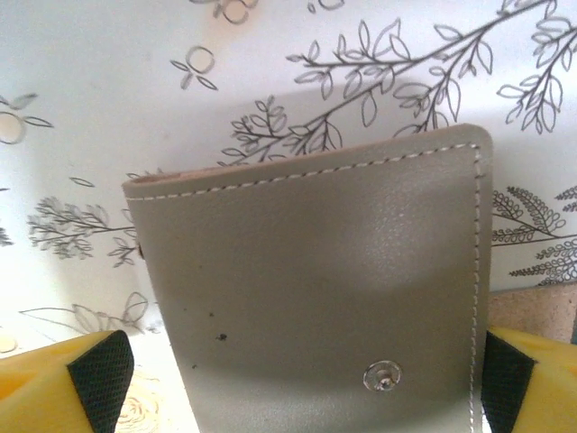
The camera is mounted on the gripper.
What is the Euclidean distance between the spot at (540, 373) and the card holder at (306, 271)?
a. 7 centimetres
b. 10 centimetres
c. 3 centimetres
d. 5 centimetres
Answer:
d
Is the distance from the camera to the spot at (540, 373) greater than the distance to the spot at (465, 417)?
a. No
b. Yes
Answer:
a
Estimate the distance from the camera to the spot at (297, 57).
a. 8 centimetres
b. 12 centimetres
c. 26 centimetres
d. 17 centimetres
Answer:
a
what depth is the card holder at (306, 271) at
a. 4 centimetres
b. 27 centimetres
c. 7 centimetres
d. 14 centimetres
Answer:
c
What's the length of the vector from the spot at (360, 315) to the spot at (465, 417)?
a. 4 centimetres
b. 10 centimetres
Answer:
a
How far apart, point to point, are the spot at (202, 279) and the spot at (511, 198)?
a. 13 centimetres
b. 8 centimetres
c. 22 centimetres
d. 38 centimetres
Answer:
b
